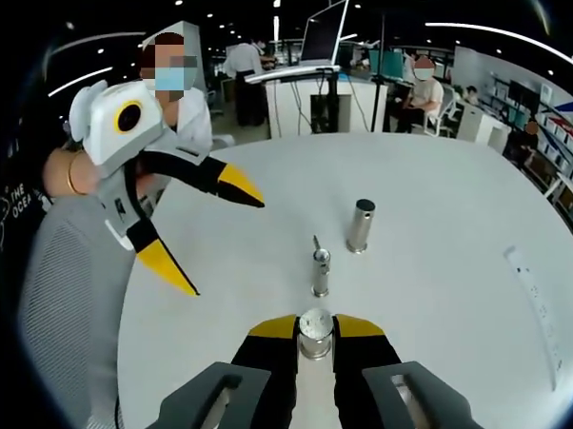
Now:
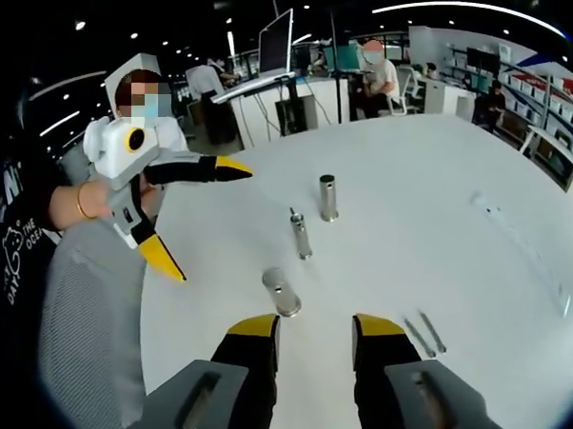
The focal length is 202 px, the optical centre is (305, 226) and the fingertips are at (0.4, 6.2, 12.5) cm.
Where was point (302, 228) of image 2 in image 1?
[326, 271]
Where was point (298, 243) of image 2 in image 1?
[315, 279]
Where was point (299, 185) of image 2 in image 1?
[326, 199]
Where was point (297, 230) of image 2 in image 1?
[319, 271]
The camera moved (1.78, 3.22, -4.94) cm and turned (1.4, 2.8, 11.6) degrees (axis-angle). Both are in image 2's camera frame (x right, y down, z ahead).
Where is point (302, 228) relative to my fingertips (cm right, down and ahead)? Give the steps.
Same point in image 1: (326, 271)
Lens distortion: small
With the camera's turn undone = (326, 271) rotated by (-1.4, -2.8, -11.6) degrees = (325, 272)
Shift in y = 272 − 228 = 44 px
Pixels from centre = 272 − 226 = 46 px
Depth = (focal length × move down − pixels from centre × move ahead) / shift = (202 × 3.22 − 46 × (-4.94)) / 44 = (650.44 − (-227.24)) / 44 = 877.68 / 44 = 19.9 cm
Right of the camera = (x − centre x) × depth / focal length = (302 − 305) × 19.9 / 202 = -0.3 cm
Down from the camera = (y − centre y) × depth / focal length = (228 − 226) × 19.9 / 202 = 0.2 cm
From the fingertips = (right, down, depth) − fingertips = (-0.3, 0.2, 19.9) − (0.4, 6.2, 12.5) = (-0.7, -6.0, 7.4) cm
Is that point where the fingertips would close? no
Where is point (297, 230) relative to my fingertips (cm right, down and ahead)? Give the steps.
Same point in image 1: (319, 271)
Lens distortion: small
With the camera's turn undone = (319, 271) rotated by (-1.4, -2.8, -11.6) degrees = (318, 273)
Shift in y = 273 − 230 = 43 px
Pixels from centre = 273 − 226 = 47 px
Depth = (focal length × move down − pixels from centre × move ahead) / shift = (202 × 3.22 − 47 × (-4.94)) / 43 = (650.44 − (-232.18)) / 43 = 882.62 / 43 = 20.5 cm
Right of the camera = (x − centre x) × depth / focal length = (297 − 305) × 20.5 / 202 = -0.8 cm
Down from the camera = (y − centre y) × depth / focal length = (230 − 226) × 20.5 / 202 = 0.4 cm
From the fingertips = (right, down, depth) − fingertips = (-0.8, 0.4, 20.5) − (0.4, 6.2, 12.5) = (-1.2, -5.8, 8.0) cm
Is that point where the fingertips would close? no
